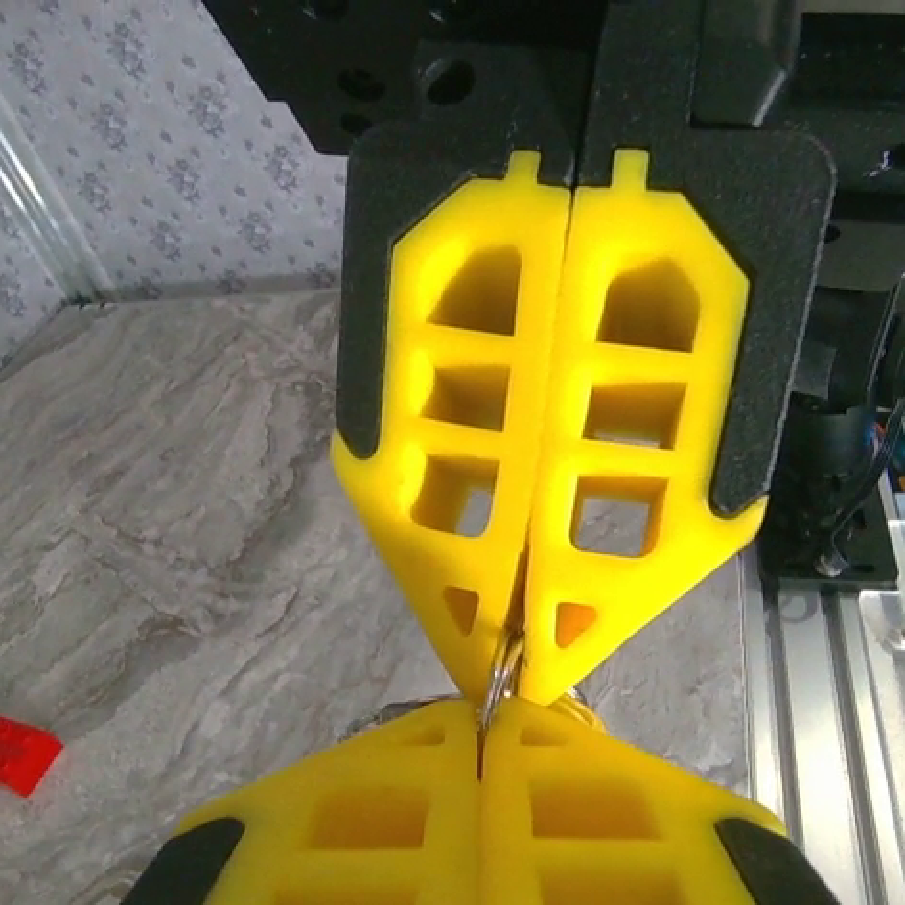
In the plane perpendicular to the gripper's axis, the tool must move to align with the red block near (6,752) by 0.26 metres left and 0.25 metres down.
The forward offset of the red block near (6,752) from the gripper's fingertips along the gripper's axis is 0.23 metres.
